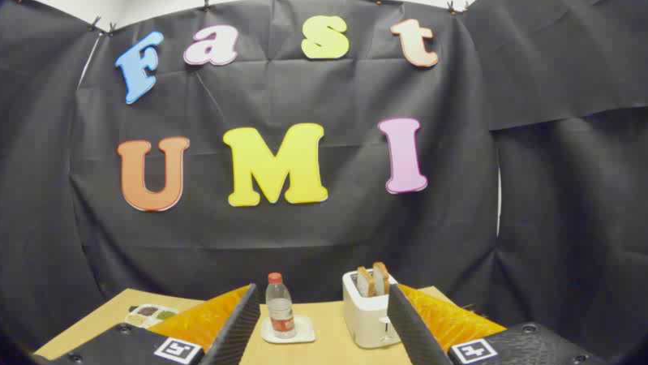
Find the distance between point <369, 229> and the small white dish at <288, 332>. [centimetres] Looks like 50.0cm.
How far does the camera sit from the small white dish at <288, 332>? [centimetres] That's 55.9cm.
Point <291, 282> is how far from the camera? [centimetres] It's roughly 89.4cm from the lens.
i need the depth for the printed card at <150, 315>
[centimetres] Somewhere near 56.5cm.
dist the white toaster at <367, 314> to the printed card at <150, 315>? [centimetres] My estimate is 65.5cm.
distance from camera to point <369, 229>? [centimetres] The camera is 91.4cm from point <369, 229>.
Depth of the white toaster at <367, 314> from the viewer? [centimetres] Approximately 48.1cm.
